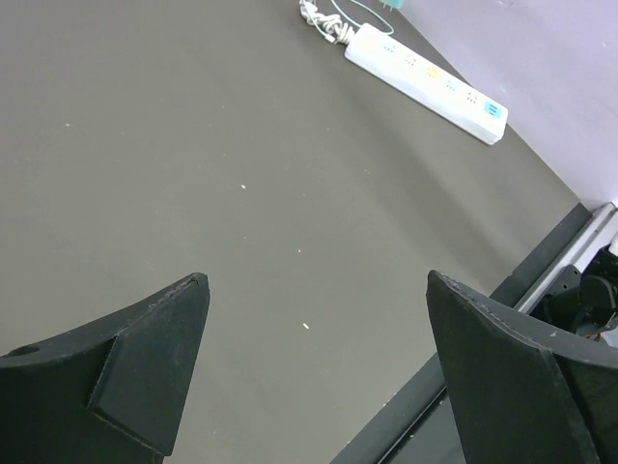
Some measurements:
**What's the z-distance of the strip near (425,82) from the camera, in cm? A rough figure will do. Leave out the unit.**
64

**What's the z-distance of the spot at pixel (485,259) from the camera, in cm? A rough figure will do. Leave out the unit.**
54

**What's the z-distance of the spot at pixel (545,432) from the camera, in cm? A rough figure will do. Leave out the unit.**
7

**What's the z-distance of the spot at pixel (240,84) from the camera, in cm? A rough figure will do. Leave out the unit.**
55

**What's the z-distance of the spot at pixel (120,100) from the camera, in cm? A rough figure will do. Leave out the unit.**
47

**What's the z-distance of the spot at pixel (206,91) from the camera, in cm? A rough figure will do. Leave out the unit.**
52

